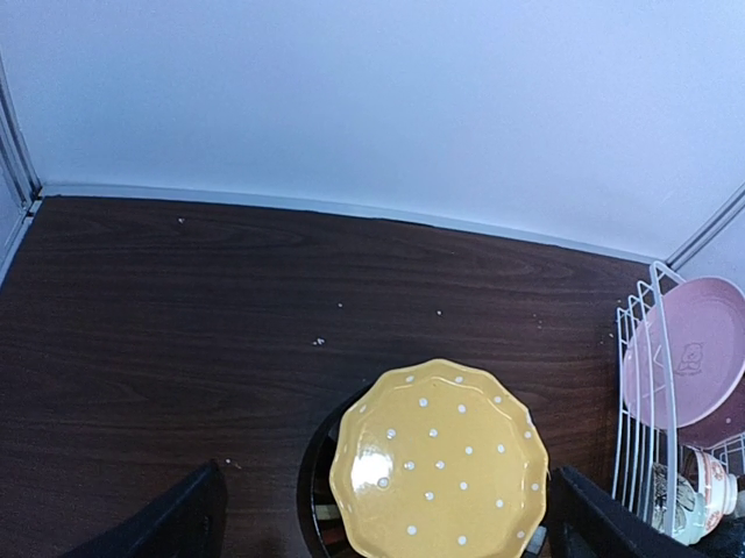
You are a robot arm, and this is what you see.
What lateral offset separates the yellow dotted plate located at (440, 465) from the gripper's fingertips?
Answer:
Probably 5 cm to the right.
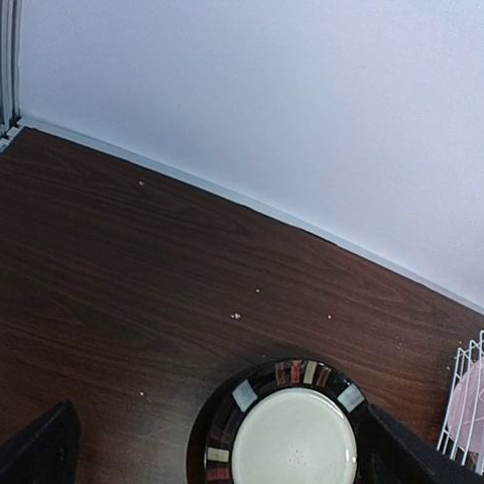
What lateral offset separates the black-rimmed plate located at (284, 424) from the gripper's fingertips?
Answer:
Probably 7 cm to the right.
